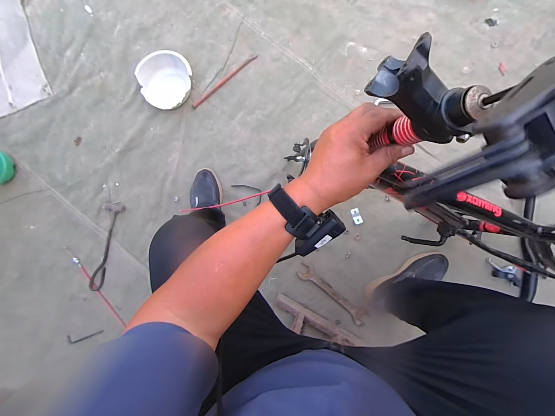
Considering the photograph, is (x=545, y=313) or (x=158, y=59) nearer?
(x=545, y=313)

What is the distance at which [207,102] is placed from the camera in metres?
0.805

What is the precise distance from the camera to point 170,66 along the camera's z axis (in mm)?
766

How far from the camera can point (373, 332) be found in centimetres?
73.6

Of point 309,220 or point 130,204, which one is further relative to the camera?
point 130,204

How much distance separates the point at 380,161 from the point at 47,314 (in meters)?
1.145

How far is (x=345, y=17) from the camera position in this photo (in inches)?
31.09

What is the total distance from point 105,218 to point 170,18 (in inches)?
28.07

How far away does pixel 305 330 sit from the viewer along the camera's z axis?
30.88 inches

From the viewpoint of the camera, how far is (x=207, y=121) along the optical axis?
805 millimetres

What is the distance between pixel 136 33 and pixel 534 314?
47.54 inches

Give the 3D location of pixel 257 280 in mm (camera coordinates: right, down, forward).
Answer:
(-24, 85, 282)

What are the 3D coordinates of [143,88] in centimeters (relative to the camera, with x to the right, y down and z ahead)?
(-42.2, -37.8, 75.6)

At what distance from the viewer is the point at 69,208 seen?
824mm

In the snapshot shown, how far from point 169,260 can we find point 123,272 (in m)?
0.606

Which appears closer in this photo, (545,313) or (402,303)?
(545,313)

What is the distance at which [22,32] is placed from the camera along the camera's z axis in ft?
2.577

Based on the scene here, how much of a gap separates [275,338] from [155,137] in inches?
29.49

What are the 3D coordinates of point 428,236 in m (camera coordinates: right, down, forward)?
(0.474, 0.090, 0.753)

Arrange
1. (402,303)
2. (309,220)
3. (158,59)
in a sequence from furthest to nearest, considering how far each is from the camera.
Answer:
(158,59)
(402,303)
(309,220)

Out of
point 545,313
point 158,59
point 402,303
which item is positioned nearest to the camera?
point 545,313

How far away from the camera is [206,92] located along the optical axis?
0.808m

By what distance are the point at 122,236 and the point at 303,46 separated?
885 millimetres
